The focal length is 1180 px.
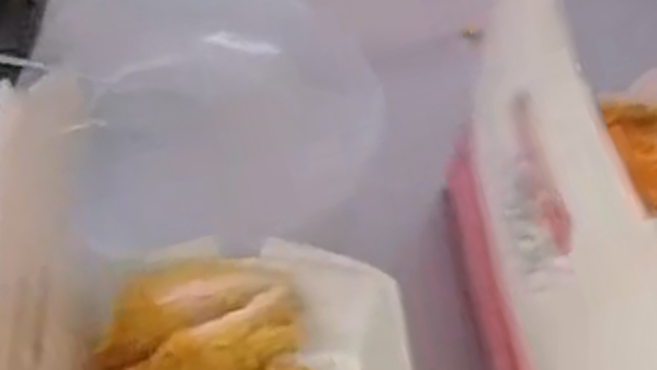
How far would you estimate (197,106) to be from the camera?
0.505 meters

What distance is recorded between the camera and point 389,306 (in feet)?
1.473

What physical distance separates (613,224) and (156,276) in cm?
19.1

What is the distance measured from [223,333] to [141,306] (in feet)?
0.111

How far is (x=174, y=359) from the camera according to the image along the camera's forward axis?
1.333ft

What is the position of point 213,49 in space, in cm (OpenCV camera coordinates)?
(-5.1, -6.0, 52.4)

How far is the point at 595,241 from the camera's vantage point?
1.625ft

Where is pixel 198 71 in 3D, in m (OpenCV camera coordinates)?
(-0.057, -0.050, 0.516)

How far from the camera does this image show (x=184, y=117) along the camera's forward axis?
0.500m

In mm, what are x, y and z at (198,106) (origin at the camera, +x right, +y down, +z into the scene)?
(-56, -34, 505)

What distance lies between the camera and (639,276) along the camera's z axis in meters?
0.488

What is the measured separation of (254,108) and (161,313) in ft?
0.399

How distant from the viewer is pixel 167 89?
50.7cm

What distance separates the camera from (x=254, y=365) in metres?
0.415

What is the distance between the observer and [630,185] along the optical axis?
491 mm
